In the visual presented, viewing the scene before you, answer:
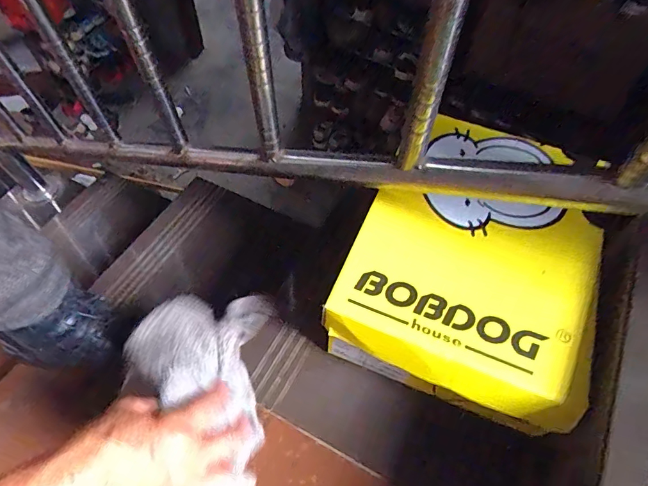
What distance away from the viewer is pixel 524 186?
0.322 m

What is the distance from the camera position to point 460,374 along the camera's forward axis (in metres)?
0.348

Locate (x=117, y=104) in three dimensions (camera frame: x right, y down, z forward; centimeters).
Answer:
(-26.2, -17.6, 55.0)

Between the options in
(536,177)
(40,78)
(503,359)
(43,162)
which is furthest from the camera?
(43,162)

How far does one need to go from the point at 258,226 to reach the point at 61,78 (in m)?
0.355

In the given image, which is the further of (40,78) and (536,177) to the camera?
(40,78)

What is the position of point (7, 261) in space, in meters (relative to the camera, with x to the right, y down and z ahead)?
(-0.300, 0.018, 0.410)

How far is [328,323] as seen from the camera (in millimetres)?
384

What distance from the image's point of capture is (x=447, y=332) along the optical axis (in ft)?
1.178

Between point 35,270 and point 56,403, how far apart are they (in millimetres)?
257

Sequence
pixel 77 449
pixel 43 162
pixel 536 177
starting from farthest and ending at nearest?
pixel 43 162 → pixel 536 177 → pixel 77 449

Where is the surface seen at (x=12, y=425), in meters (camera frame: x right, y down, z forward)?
(-0.407, 0.239, 0.566)

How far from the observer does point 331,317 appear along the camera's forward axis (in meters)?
0.375

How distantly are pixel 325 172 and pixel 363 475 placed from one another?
289 millimetres

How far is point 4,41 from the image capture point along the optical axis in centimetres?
54.5

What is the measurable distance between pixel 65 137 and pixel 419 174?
0.623 meters

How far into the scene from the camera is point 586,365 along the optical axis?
337 millimetres

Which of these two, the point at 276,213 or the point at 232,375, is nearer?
the point at 232,375

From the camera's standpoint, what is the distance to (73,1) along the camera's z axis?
16.84 inches

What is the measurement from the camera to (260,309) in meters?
0.480

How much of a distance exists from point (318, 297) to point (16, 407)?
18.56 inches

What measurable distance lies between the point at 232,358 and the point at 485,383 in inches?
9.31
